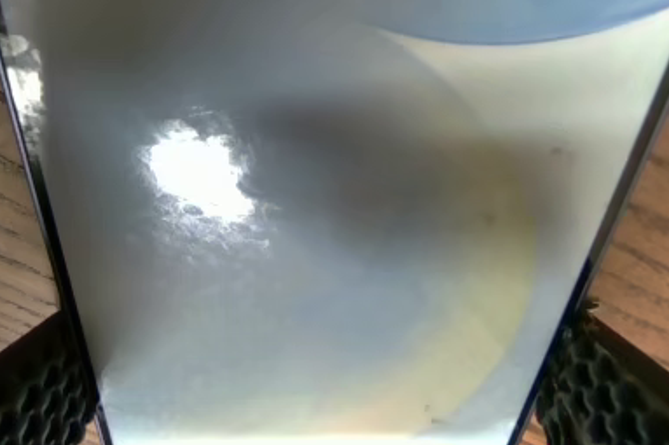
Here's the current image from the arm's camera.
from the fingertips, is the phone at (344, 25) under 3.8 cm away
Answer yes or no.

No

